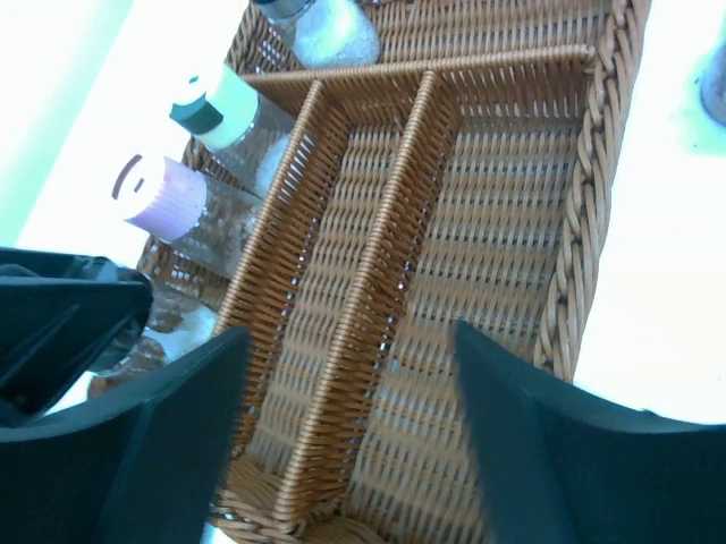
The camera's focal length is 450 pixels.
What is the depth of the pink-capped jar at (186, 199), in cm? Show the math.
True size ≈ 4.7 cm
Edge pixels: (167, 243), (198, 172)
Apparent size = √((198 − 167)² + (243 − 172)²) = 77 px
Depth = focal length × true size ÷ apparent size = 450 × 4.7 ÷ 77 = 27.5 cm
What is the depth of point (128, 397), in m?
0.087
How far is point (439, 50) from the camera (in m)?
0.322
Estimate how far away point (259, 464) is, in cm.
28.1
